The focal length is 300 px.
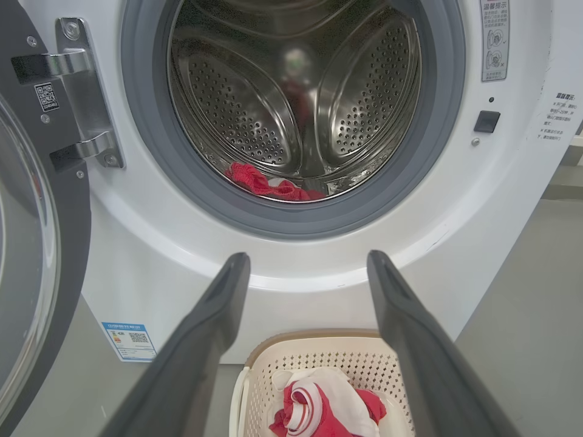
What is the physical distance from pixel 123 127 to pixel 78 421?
0.450 metres

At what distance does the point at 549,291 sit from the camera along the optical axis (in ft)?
2.571

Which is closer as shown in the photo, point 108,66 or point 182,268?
point 108,66

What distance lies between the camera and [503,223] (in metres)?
0.337

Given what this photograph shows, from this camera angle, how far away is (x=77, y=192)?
11.03 inches

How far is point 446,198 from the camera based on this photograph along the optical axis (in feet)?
1.137

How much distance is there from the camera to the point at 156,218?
0.381 metres

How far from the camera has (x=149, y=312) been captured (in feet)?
1.444

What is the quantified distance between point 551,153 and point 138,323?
0.582 m

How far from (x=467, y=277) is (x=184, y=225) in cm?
38.6

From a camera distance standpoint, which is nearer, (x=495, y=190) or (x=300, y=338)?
(x=495, y=190)

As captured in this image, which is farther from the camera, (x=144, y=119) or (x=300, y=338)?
(x=300, y=338)

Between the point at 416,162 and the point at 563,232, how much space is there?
118.8cm

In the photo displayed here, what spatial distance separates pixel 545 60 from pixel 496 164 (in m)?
0.104

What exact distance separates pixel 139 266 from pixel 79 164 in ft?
0.522

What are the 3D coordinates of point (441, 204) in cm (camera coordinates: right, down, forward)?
(18.4, -1.8, 35.1)

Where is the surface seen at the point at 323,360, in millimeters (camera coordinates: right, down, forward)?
(53, 233, 471)

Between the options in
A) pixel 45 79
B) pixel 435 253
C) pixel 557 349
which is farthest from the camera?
pixel 557 349

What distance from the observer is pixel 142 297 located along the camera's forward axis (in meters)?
0.423

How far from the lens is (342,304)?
44.7 centimetres

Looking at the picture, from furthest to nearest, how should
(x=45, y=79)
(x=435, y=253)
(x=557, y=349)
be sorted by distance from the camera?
(x=557, y=349) → (x=435, y=253) → (x=45, y=79)

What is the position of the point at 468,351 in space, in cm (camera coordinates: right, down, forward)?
(37.9, 28.4, 58.9)

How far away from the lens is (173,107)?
32.9 centimetres
